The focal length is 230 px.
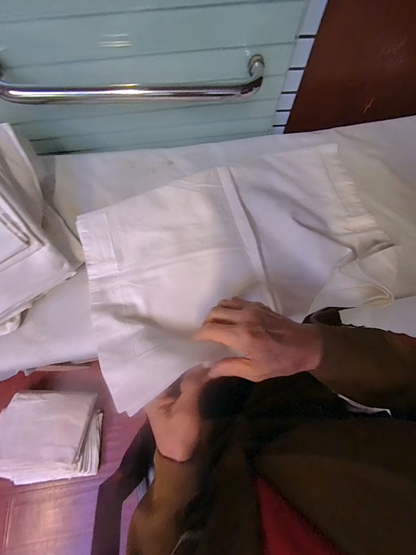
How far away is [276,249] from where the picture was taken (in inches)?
15.66

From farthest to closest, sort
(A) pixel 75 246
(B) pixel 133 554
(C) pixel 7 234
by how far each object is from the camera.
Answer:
(A) pixel 75 246 > (C) pixel 7 234 > (B) pixel 133 554

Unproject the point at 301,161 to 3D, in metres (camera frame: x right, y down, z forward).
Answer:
(0.191, -0.236, 0.475)

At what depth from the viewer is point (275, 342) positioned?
242mm

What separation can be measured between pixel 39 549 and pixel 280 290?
1137 millimetres

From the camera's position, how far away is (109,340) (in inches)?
11.93

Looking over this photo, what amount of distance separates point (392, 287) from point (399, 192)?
279mm

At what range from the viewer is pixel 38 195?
379 mm

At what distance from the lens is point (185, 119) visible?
517 mm

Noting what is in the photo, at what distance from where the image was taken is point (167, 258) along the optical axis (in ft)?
1.239

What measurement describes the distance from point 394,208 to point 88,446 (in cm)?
111.3

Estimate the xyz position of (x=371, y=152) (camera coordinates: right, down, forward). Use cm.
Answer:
(34.6, -26.3, 49.1)

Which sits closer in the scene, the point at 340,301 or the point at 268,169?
the point at 340,301

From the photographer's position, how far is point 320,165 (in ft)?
1.567

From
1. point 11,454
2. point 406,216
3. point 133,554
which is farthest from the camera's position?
point 11,454

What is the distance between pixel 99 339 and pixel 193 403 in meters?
0.146

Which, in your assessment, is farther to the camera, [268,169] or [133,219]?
[268,169]

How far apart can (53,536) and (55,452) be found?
0.922 ft

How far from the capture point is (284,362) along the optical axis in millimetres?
242

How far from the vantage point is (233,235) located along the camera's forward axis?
1.339ft

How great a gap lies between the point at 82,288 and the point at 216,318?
0.218m

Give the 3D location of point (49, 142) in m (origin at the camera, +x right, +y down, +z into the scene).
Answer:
(-0.323, -0.274, 0.474)

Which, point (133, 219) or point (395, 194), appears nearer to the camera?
point (133, 219)
